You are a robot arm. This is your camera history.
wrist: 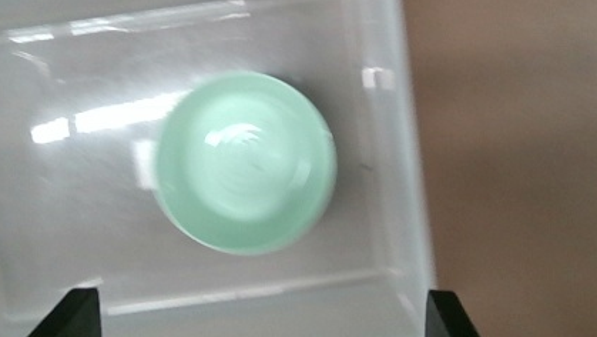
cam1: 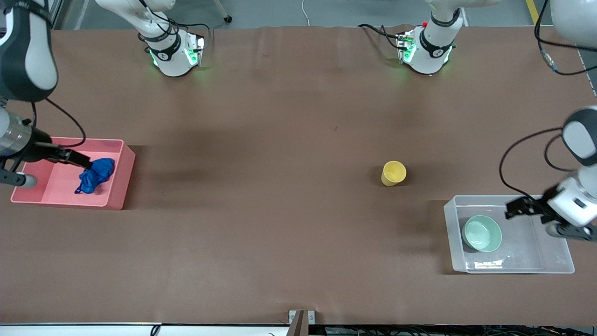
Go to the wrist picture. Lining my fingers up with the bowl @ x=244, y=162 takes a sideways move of 0.03 m to the left.
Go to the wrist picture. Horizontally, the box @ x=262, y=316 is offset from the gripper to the left.
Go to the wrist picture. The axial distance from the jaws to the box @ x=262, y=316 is 0.21 m.
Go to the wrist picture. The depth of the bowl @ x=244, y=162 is 0.41 m.
